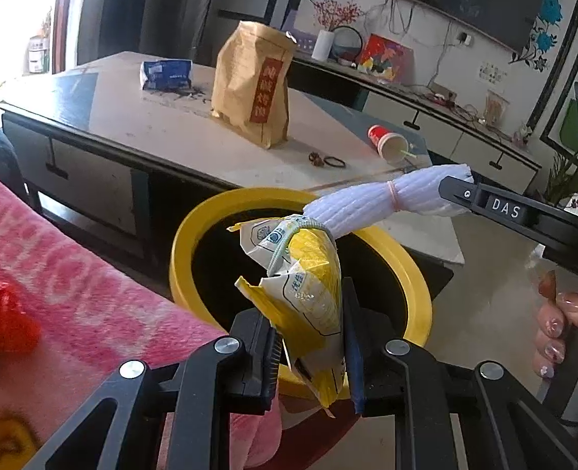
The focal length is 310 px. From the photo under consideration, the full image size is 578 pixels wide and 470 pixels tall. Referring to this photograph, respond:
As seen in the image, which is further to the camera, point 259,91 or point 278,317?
point 259,91

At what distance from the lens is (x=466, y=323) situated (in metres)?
1.056

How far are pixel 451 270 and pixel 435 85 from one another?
1785 mm

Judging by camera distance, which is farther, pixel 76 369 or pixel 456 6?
pixel 456 6

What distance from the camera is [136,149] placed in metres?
0.543

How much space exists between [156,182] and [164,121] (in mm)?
180

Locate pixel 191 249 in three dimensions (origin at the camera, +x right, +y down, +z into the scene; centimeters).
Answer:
(-9.2, 1.4, 28.6)

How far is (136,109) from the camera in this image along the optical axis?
2.185ft

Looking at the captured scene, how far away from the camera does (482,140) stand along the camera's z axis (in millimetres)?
1561

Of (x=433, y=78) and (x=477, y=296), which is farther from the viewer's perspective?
(x=433, y=78)

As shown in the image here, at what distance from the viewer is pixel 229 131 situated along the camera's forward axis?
2.221 ft

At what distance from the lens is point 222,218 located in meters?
0.349

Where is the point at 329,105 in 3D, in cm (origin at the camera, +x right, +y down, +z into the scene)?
(13.6, -44.6, 100.6)

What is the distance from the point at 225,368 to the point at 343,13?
2.133m

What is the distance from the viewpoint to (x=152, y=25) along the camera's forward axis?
155.6 cm

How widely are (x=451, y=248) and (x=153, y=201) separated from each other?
0.605 metres

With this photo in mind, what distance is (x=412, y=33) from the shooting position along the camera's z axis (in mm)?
1616

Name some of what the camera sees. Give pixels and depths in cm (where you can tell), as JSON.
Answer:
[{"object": "table", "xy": [162, 135], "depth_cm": 59.8}, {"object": "tipped red cup", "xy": [388, 143], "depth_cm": 73.4}, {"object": "blue packet", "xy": [165, 74], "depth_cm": 78.0}, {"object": "yellow wrapper", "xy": [307, 283], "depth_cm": 8.8}, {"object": "foam net", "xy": [376, 204]}, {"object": "pink blanket", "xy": [76, 252], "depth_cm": 19.1}]
